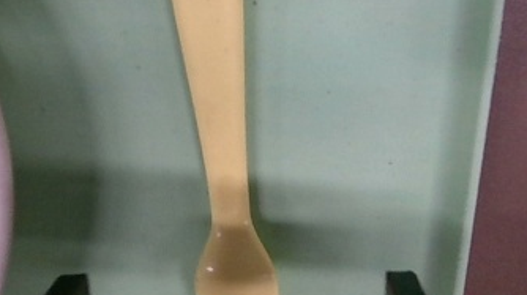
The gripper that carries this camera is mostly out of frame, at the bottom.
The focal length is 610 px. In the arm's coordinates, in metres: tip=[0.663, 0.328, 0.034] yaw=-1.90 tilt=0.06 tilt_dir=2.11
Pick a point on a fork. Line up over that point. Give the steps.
Fork: pixel (234, 280)
Spot straight below the gripper: (245, 252)
Gap right in the image ~ -0.004 m
Gap up in the image ~ -0.008 m
Image right, in the arm's axes = (cos(yaw), sin(yaw)) = (cos(-1.90), sin(-1.90)) = (-0.323, -0.946)
Image up, in the arm's axes = (-sin(yaw), cos(yaw)) = (0.946, -0.323)
Move = gap right * image right + gap up * image up = -0.004 * (-0.323, -0.946) + (-0.008) * (0.946, -0.323) = (-0.006, 0.006) m
New position = tip + move = (0.663, 0.328) + (-0.006, 0.006) = (0.657, 0.334) m
Length of the move = sqrt((-0.006)**2 + 0.006**2) = 0.008 m
Lined up before moving (within 0.02 m)? 0.008 < 0.02, so yes
